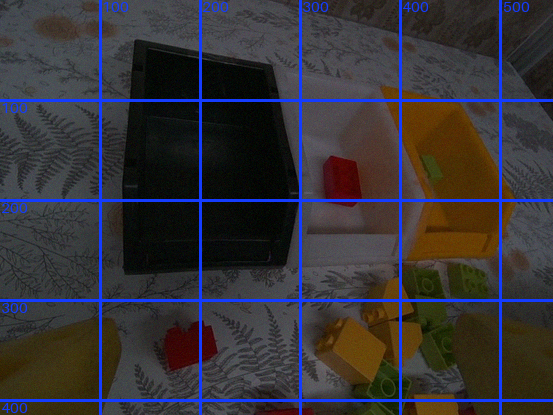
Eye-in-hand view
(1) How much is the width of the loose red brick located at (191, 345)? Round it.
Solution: 2 cm
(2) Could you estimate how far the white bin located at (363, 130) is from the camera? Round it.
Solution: 37 cm
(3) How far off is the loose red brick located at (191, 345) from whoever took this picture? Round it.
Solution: 22 cm
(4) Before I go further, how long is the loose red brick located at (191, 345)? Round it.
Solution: 3 cm
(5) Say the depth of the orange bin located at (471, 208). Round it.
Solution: 38 cm
